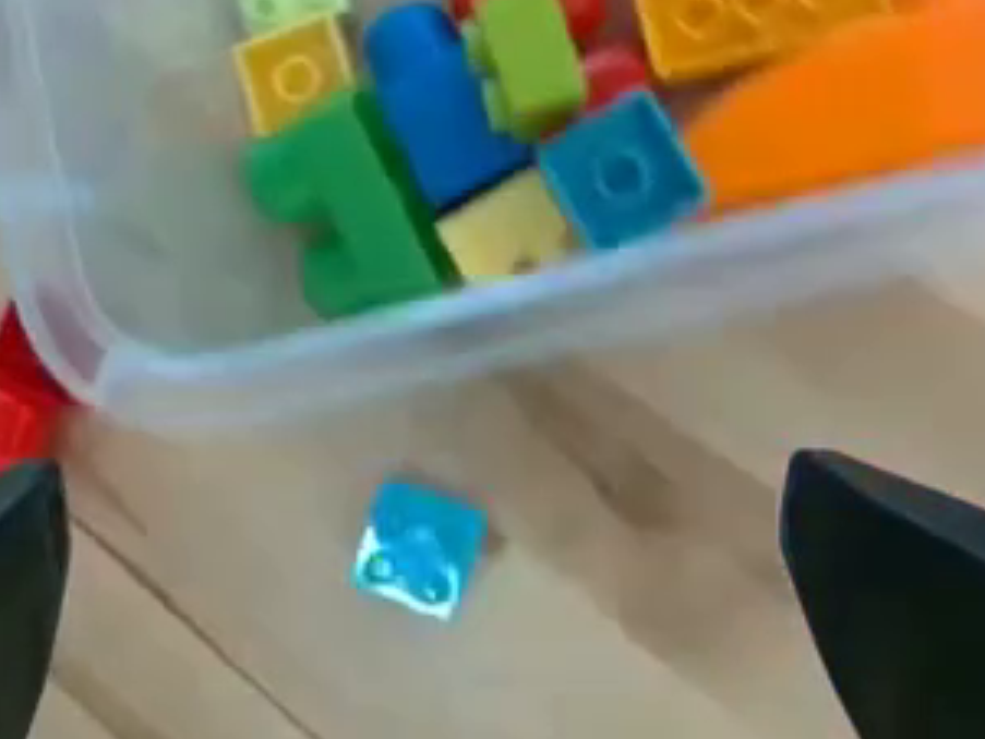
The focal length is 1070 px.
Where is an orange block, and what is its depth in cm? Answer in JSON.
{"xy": [914, 89], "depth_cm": 27.5}
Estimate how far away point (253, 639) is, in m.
0.332
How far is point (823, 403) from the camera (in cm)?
30.6
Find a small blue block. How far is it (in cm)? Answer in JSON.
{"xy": [629, 191], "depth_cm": 26.9}
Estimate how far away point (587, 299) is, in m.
0.176
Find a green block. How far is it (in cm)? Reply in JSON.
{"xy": [521, 47], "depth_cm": 26.2}
